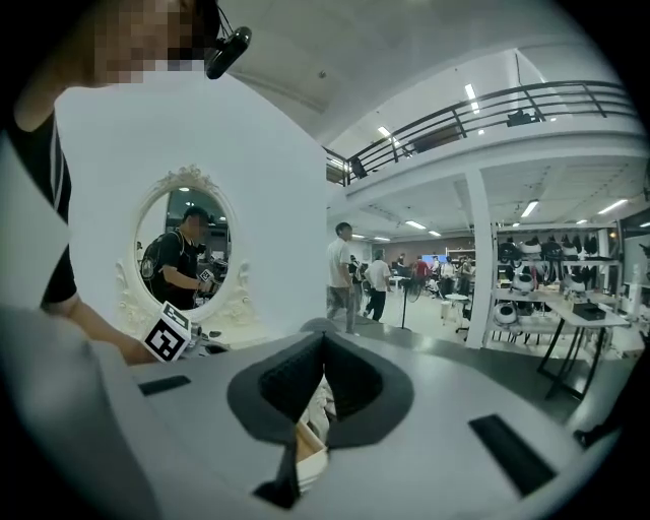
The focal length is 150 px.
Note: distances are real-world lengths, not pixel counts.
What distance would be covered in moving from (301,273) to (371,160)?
3456 millimetres

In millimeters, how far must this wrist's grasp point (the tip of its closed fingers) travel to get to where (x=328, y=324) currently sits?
982

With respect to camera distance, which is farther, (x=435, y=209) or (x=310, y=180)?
(x=435, y=209)

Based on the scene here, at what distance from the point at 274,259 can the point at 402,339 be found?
7.446 ft

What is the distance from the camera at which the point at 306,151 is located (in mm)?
958

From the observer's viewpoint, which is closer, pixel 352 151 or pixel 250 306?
pixel 250 306

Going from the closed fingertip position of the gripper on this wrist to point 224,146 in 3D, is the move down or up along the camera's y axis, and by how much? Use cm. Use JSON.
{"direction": "up", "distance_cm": 62.7}

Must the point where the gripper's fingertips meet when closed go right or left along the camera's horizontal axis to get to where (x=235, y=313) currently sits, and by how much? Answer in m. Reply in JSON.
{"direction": "left", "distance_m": 0.422}

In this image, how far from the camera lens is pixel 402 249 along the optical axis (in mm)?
6149

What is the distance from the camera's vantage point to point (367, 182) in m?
2.767

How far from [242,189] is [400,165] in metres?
2.515

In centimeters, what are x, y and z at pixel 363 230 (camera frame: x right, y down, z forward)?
(148.3, -106.9, 583.6)

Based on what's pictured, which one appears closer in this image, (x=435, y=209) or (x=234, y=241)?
(x=234, y=241)

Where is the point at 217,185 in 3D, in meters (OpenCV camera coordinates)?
(-0.506, -0.341, 0.602)

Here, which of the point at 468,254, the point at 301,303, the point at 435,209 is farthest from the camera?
the point at 468,254

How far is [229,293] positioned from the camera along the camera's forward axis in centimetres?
64.7

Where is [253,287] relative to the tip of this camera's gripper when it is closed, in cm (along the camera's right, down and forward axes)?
(-35.2, 10.0, 61.8)

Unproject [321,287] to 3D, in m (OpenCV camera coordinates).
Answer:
(-0.024, 0.206, 1.025)

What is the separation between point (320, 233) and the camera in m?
1.026

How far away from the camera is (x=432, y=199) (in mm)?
2871

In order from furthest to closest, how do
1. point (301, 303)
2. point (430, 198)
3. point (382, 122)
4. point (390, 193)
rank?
1. point (382, 122)
2. point (430, 198)
3. point (390, 193)
4. point (301, 303)

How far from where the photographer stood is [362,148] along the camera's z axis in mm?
5171

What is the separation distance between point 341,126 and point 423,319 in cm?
556.6

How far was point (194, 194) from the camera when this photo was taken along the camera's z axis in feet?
1.821

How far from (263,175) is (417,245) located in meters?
6.812

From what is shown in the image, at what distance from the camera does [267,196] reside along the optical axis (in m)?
0.781

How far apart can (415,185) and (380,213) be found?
1.858m
